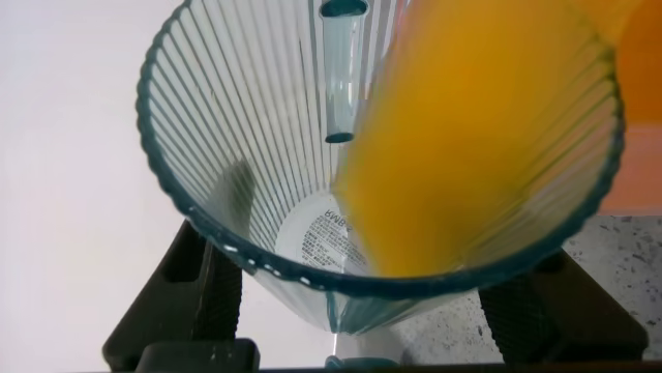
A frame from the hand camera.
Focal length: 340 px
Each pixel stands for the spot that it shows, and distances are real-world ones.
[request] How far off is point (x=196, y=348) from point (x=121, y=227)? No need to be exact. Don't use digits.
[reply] Fourteen inches.
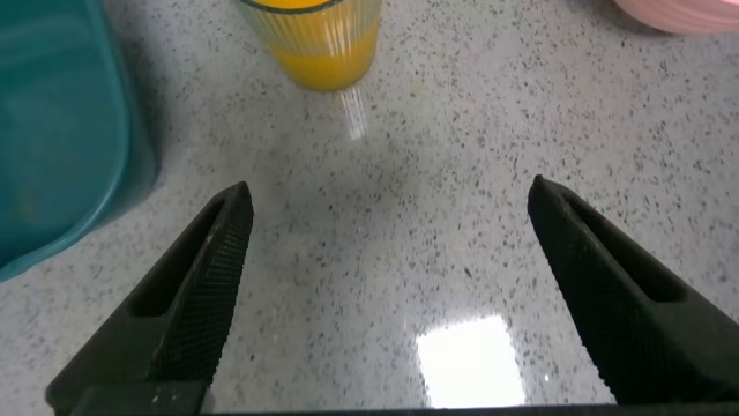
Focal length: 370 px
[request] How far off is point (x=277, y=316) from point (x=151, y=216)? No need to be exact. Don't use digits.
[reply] Four inches.
